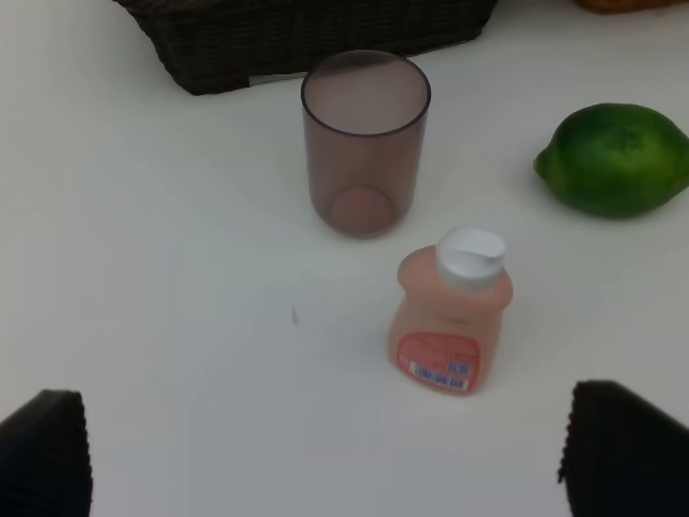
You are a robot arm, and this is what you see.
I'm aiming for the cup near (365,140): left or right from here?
right

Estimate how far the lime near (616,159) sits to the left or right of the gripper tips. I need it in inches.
right 6.9in

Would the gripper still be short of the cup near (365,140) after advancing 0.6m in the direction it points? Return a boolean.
false

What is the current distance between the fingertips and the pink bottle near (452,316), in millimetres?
216mm

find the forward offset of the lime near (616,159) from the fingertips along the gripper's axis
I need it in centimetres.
30.0cm

